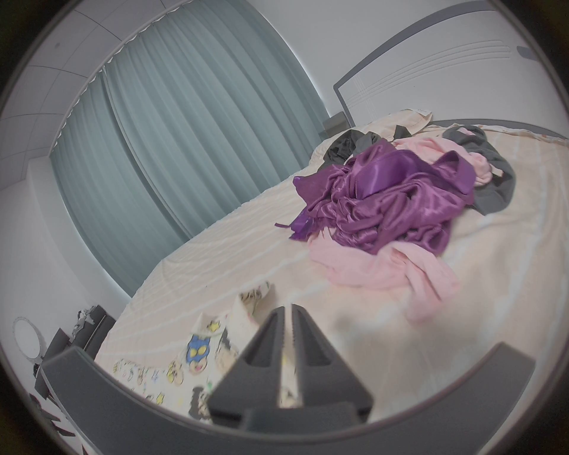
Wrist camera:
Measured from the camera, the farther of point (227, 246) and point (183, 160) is point (183, 160).
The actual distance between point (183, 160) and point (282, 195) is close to 108.8 centimetres.
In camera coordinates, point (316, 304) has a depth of 16.2 centimetres.
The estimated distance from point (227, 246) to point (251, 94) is 131.3 centimetres.
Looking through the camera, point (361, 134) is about 36.6 centimetres away.
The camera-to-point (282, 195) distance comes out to 64.8 centimetres.
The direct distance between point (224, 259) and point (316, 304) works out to 31.2 centimetres.
